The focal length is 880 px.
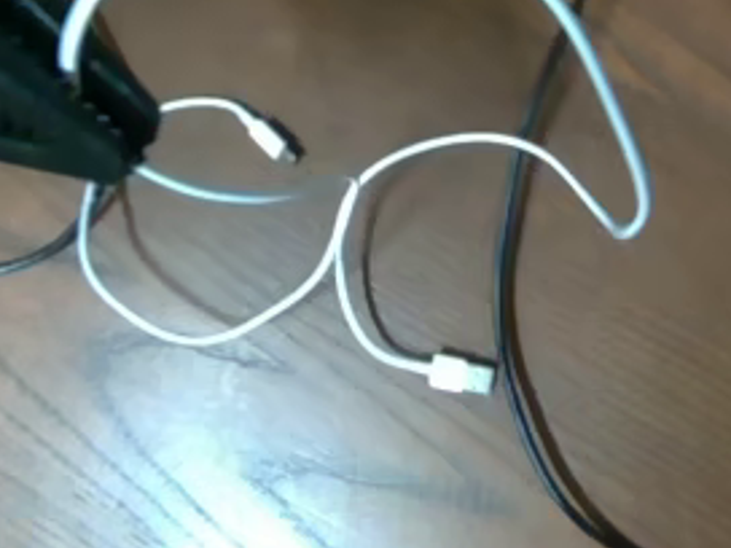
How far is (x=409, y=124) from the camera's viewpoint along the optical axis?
1.238 ft

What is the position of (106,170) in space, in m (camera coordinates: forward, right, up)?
(0.198, -0.058, 0.023)

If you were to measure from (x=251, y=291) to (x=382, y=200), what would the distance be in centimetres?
7.2

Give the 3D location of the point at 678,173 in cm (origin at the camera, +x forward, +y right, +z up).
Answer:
(35.5, 13.0, 4.2)

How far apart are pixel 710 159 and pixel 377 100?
14.3 cm

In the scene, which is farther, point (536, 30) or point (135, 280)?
point (135, 280)

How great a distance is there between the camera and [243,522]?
393 millimetres

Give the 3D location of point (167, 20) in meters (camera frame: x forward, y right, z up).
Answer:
(0.399, -0.089, 0.115)

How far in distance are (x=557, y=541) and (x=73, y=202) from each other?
26.3 centimetres

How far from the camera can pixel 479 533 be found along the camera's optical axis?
37.2 centimetres

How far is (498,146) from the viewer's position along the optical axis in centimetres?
37.0

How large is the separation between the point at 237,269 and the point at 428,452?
116mm

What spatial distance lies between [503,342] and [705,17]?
15.9 cm

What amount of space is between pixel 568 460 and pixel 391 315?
9.7 centimetres

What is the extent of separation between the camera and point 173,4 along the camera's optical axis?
398 mm

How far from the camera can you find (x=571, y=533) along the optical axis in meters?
0.36

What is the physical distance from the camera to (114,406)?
15.95 inches

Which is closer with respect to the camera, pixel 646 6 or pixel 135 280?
pixel 646 6

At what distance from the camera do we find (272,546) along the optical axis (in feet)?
1.28

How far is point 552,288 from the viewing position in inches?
14.39
